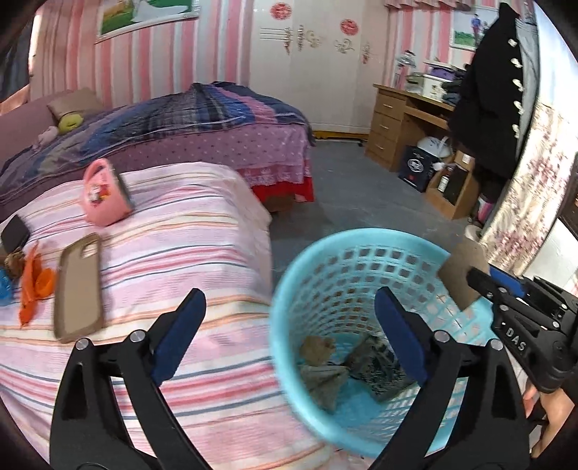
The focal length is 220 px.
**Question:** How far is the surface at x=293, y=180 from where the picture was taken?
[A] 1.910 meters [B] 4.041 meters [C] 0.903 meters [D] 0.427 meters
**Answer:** C

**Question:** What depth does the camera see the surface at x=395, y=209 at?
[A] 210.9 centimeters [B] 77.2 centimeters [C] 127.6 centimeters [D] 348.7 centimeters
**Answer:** C

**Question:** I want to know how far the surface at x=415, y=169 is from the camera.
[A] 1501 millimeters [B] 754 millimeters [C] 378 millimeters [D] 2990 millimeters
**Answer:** A

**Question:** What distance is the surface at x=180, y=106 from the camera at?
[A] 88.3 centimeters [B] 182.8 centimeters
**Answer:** A

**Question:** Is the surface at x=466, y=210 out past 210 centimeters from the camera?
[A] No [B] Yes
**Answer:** A

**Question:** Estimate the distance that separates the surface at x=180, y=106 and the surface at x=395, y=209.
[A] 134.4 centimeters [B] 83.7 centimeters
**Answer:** A

